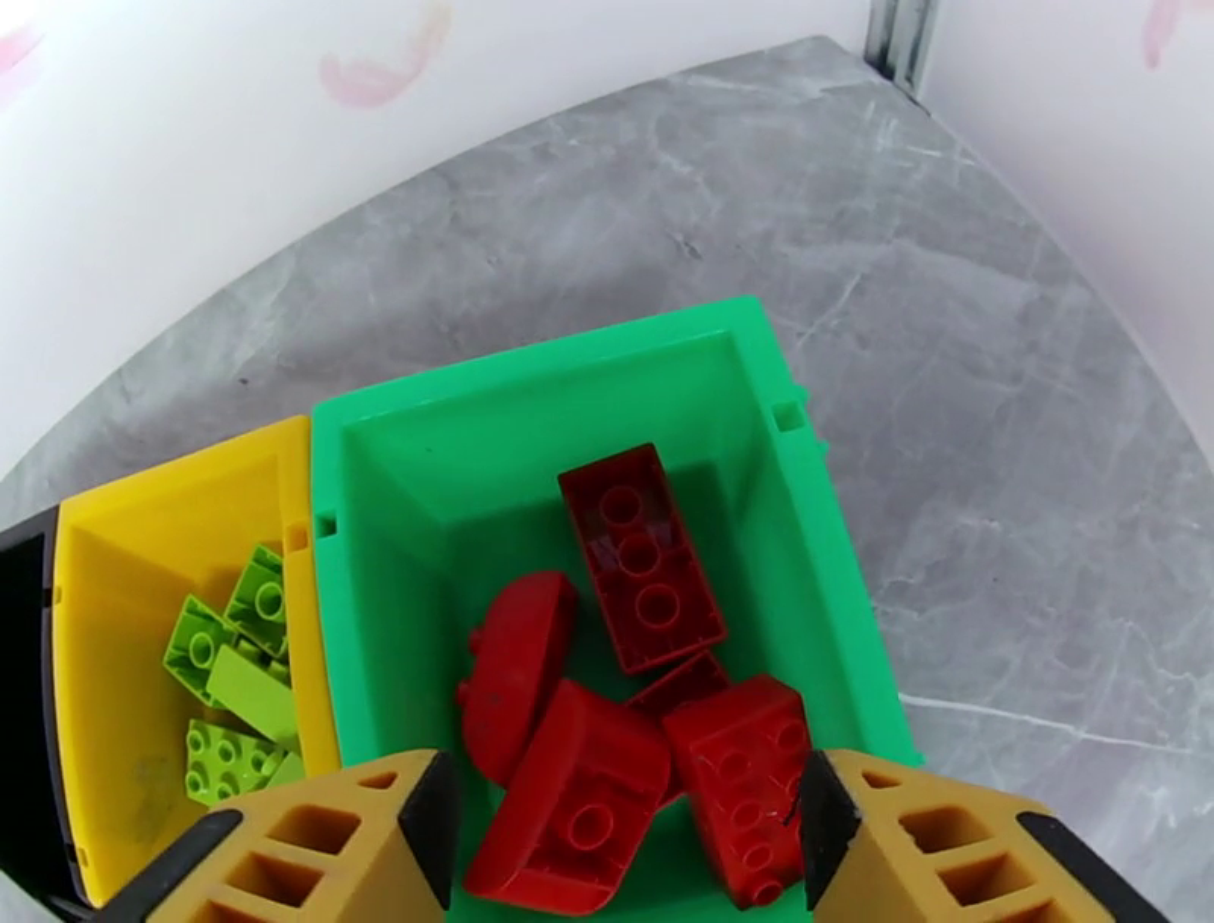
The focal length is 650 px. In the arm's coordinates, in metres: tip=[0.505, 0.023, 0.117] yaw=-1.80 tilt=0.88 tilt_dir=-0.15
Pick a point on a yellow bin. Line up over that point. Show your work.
Yellow bin: at (175, 530)
Spot straight below the gripper: (657, 761)
Gap right in the image ≈ -0.156 m
Gap up in the image ≈ 0.059 m
Image right, in the arm's axes = (cos(yaw), sin(yaw)) = (cos(-1.80), sin(-1.80)) = (-0.227, -0.974)
Image up, in the arm's axes = (-sin(yaw), cos(yaw)) = (0.974, -0.227)
Move = gap right × image right + gap up × image up = -0.156 × (-0.227, -0.974) + 0.059 × (0.974, -0.227) = (0.093, 0.139) m
New position = tip + move = (0.505, 0.023) + (0.093, 0.139) = (0.598, 0.162) m
Length of the move = √(0.093² + 0.139²) = 0.167 m
Lined up to begin with (within 0.02 m)? 0.167 ≥ 0.02, so no
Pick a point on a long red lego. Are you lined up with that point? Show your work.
Long red lego: at (654, 594)
Spot straight below the gripper: (657, 761)
Gap right in the image ≈ -0.001 m
Gap up in the image ≈ 0.048 m
Image right, in the arm's axes = (cos(yaw), sin(yaw)) = (cos(-1.80), sin(-1.80)) = (-0.227, -0.974)
Image up, in the arm's axes = (-sin(yaw), cos(yaw)) = (0.974, -0.227)
Move = gap right × image right + gap up × image up = -0.001 × (-0.227, -0.974) + 0.048 × (0.974, -0.227) = (0.047, -0.010) m
New position = tip + move = (0.505, 0.023) + (0.047, -0.010) = (0.552, 0.013) m
Length of the move = √(0.047² + (-0.010)²) = 0.048 m
Lined up (within 0.02 m)? 0.048 ≥ 0.02, so no
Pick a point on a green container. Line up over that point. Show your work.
Green container: at (436, 466)
Spot straight below the gripper: (657, 761)
Gap right in the image ≈ -0.060 m
Gap up in the image ≈ 0.081 m
Image right, in the arm's axes = (cos(yaw), sin(yaw)) = (cos(-1.80), sin(-1.80)) = (-0.227, -0.974)
Image up, in the arm's axes = (-sin(yaw), cos(yaw)) = (0.974, -0.227)
Move = gap right × image right + gap up × image up = -0.060 × (-0.227, -0.974) + 0.081 × (0.974, -0.227) = (0.093, 0.040) m
New position = tip + move = (0.505, 0.023) + (0.093, 0.040) = (0.598, 0.063) m
Length of the move = √(0.093² + 0.040²) = 0.101 m
Lined up to begin with (within 0.02 m)? 0.101 ≥ 0.02, so no
